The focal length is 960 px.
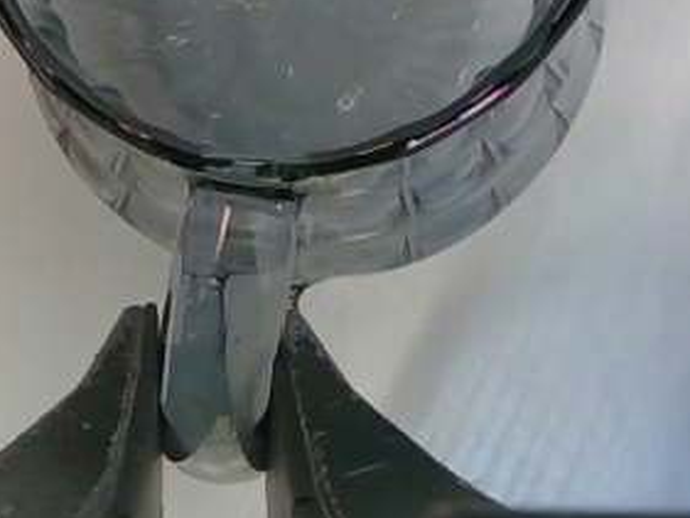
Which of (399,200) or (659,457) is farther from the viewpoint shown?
(659,457)

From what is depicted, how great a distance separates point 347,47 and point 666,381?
3.98 inches

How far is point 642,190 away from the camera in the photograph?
20.8cm

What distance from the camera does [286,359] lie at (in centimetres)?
11.8

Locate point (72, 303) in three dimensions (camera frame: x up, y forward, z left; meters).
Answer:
(-0.009, 0.200, 0.058)

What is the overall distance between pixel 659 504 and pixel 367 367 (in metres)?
0.067

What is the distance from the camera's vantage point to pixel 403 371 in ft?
0.676

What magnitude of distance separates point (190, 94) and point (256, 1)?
22 millimetres

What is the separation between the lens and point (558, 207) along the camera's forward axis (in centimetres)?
20.7

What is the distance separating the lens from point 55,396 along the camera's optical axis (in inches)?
7.91

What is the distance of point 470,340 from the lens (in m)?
0.207

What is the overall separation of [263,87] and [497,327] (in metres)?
0.077

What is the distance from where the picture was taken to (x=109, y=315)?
201 mm

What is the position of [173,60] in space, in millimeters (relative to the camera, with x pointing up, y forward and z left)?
(34, 161, 30)

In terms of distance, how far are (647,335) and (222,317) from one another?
12.2 centimetres

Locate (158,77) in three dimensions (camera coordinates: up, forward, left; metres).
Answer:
(0.031, 0.160, 0.032)

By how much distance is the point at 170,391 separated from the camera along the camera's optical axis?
114mm

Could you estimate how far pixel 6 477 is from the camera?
82 mm

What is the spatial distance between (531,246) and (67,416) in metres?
0.130
